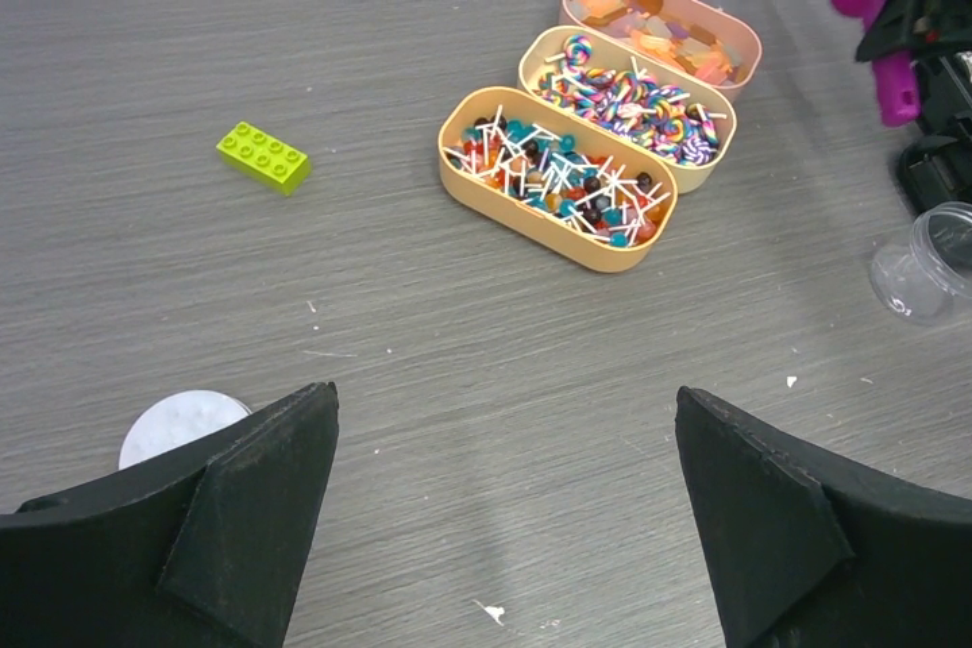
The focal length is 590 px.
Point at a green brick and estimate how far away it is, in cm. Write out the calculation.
Position in the image: (263, 155)
Endpoints: (225, 137), (303, 179)
Size in pixels = √((303 − 225)² + (179 − 137)²) = 89 px
Physical size ≈ 6.9 cm
Distance from the camera = focal length × physical size ÷ size in pixels = 590 × 6.9 ÷ 89 = 45.7 cm
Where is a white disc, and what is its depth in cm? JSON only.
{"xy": [180, 423], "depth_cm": 37.6}
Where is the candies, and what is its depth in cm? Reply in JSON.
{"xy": [558, 173], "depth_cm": 47.7}
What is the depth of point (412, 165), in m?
0.492
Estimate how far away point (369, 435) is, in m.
0.398
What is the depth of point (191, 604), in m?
0.083
